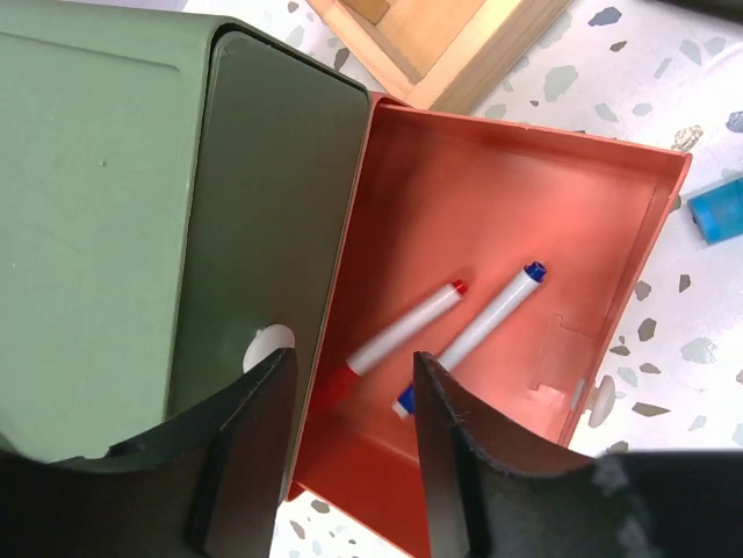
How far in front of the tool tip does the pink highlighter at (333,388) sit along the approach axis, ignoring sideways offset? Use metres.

Roughly 0.050 m.

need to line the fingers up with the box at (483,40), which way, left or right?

Right, no doubt.

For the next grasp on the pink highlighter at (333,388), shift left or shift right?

That's left.

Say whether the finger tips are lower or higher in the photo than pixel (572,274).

The finger tips are lower in the photo.

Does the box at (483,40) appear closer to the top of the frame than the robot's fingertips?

Yes.

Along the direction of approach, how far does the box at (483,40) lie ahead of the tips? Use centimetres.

16.9 cm ahead.

